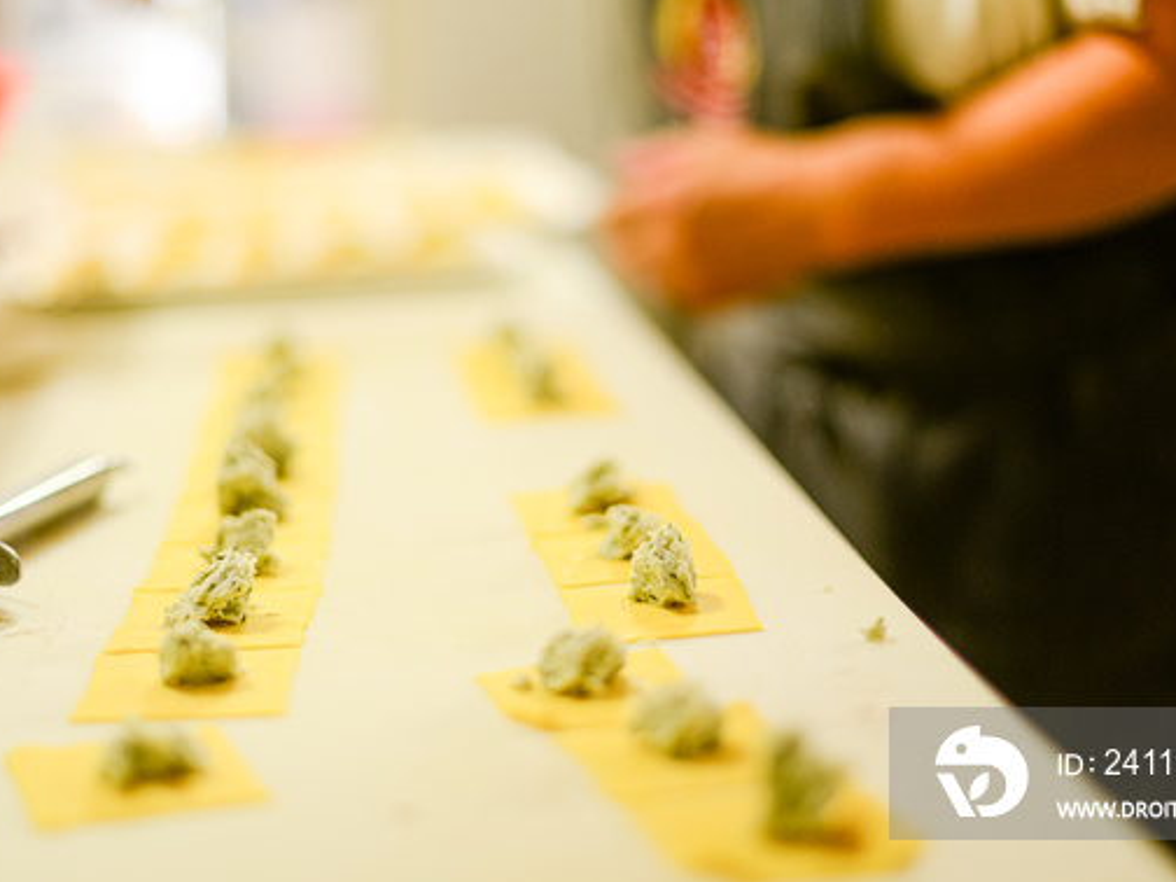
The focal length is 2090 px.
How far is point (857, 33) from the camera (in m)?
1.119
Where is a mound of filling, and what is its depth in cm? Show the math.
Position in the image: (799, 792)
Edge pixels: (796, 841), (799, 738)
Apparent size = √((799 - 796)² + (841 - 738)²) = 103 px
Actual size ≈ 3.2 cm
Depth = focal length × actual size / apparent size = 2090 × 3.2 / 103 = 64.9 cm
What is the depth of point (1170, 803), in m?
1.104
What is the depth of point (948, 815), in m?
0.665
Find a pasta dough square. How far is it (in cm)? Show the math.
Position in the image: (752, 850)
Edge pixels: (635, 820), (915, 852)
Apparent size = √((915 - 635)² + (852 - 820)²) = 282 px
Actual size ≈ 8.9 cm
Depth = focal length × actual size / apparent size = 2090 × 8.9 / 282 = 66.0 cm
